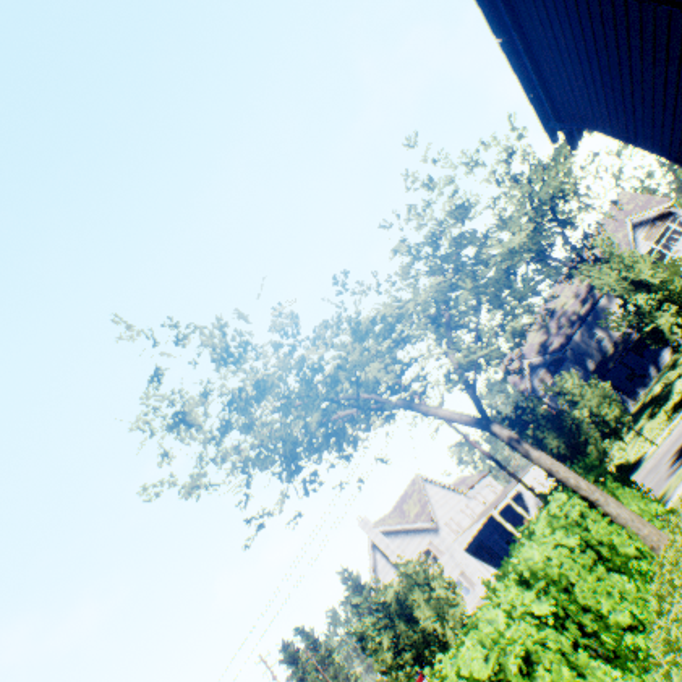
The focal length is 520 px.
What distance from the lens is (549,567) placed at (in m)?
11.2

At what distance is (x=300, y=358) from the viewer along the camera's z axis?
15.9m

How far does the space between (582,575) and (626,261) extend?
1436 centimetres

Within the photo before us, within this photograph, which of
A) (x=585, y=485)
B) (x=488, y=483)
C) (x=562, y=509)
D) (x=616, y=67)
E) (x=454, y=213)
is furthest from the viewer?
(x=488, y=483)

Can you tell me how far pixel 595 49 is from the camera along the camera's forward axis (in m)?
7.63

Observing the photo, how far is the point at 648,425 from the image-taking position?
37850mm

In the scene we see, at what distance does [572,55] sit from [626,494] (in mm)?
14651

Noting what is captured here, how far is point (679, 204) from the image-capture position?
3232 inches

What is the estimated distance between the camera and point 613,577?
12328 millimetres

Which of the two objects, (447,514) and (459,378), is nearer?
(459,378)

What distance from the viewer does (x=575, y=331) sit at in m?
48.9

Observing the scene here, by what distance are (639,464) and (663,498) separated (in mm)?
13026

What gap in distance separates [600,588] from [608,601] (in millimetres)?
228

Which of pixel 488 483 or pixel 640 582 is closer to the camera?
pixel 640 582

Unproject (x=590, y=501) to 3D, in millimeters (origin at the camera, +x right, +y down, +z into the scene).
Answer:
(6724, 4204, 15544)

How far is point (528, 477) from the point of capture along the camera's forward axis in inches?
2461

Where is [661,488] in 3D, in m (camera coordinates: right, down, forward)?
(13.39, 5.93, 24.21)

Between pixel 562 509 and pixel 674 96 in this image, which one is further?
pixel 562 509

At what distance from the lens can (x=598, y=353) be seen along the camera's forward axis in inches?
1912

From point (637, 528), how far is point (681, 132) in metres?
10.3

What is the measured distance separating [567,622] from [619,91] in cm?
912

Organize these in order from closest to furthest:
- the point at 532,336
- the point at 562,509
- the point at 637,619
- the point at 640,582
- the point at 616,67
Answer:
the point at 616,67, the point at 637,619, the point at 640,582, the point at 562,509, the point at 532,336

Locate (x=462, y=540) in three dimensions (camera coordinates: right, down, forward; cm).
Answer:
(1082, 1767, 5148)
